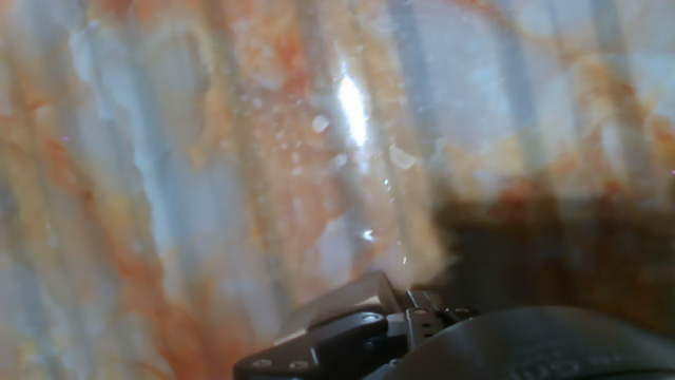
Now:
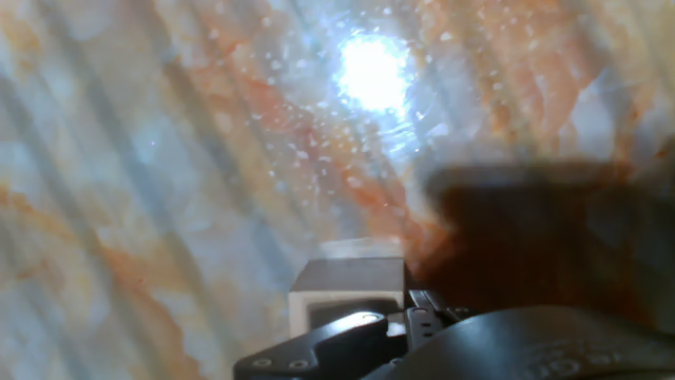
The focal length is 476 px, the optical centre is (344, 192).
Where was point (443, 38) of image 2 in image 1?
[223, 144]
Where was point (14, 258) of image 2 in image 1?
out of view
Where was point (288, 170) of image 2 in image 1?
[64, 228]
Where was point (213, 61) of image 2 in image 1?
[19, 113]
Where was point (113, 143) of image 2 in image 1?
out of view
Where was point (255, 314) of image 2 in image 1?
[12, 353]
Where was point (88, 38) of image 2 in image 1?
out of view
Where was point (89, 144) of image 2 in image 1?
out of view
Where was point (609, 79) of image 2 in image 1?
[357, 217]
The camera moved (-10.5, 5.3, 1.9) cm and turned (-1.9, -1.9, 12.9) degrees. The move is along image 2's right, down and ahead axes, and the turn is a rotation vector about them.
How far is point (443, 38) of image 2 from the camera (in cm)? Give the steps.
In image 1: (223, 144)
Lens distortion: small
With the camera's turn undone = (223, 144) rotated by (1.9, 1.9, -12.9) degrees = (230, 155)
Disparity in x = 230 − 443 = -213 px
Pixels from centre = 230 − 344 = -114 px
Depth = (focal length × move right − pixels from centre × move ahead) ÷ disparity = (476 × (-10.5) − (-114) × 1.9) ÷ (-213) = (-4998 − (-216.6)) ÷ (-213) = -4781.4 ÷ (-213) = 22.4 cm
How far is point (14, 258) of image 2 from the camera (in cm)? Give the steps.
In image 1: out of view, so can't triangulate
Depth by eye ≈ 26.7 cm
